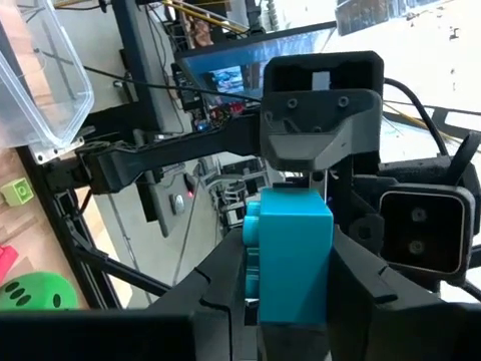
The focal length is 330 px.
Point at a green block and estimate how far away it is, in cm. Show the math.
Location: (16, 191)
Opposite edges: (11, 181), (22, 203)
Size in pixels = √((22 - 11)² + (203 - 181)²) = 25 px
Real size ≈ 3.5 cm
Depth = focal length · real size / size in pixels = 330 · 3.5 / 25 = 46.2 cm
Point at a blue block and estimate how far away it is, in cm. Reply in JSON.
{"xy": [295, 226], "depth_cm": 8.7}
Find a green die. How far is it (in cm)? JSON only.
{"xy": [40, 291], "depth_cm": 39.5}
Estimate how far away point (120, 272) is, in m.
0.596
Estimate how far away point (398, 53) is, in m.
2.888
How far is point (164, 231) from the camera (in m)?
1.027
